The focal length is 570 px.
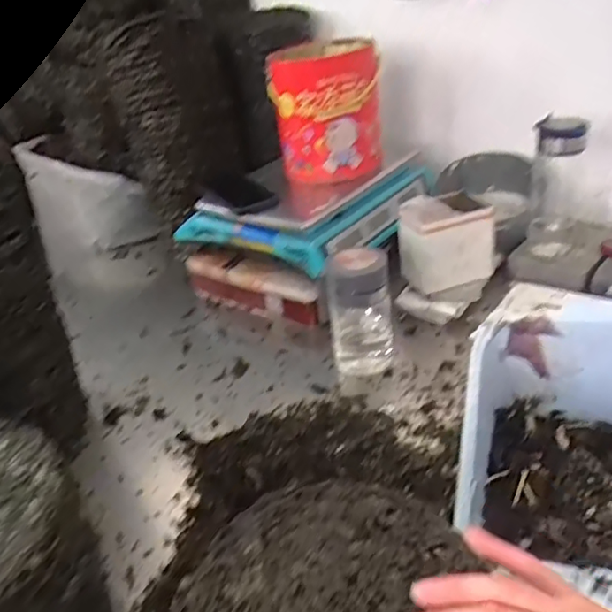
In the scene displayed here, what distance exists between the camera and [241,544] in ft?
1.390

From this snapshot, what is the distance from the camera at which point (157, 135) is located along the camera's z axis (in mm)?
1029

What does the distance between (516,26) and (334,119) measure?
0.279 m

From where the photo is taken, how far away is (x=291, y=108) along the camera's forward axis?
2.893 feet

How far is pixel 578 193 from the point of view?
1.092m

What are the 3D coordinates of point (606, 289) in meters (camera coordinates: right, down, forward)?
(0.463, -0.025, 0.875)

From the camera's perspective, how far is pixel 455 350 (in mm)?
790

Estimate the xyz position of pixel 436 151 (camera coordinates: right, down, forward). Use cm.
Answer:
(30.4, -36.0, 132.2)

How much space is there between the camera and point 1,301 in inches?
23.27

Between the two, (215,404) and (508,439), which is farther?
(215,404)

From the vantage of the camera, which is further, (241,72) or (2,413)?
(241,72)

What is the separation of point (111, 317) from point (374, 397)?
0.515 m

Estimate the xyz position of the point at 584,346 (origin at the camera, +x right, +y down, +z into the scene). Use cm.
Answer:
(28.9, 4.2, 59.0)

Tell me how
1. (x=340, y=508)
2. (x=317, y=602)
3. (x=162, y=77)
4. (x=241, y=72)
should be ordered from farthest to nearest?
1. (x=241, y=72)
2. (x=162, y=77)
3. (x=340, y=508)
4. (x=317, y=602)

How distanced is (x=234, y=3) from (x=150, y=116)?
0.482m

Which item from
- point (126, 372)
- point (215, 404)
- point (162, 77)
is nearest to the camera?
point (215, 404)

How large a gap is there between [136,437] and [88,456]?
6.0 centimetres

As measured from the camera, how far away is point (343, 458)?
64.9 centimetres

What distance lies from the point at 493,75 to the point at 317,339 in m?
0.532

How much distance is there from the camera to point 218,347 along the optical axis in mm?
879

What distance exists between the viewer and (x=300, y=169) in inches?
37.50

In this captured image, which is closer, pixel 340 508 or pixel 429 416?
pixel 340 508

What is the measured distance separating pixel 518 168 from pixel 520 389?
0.629 m
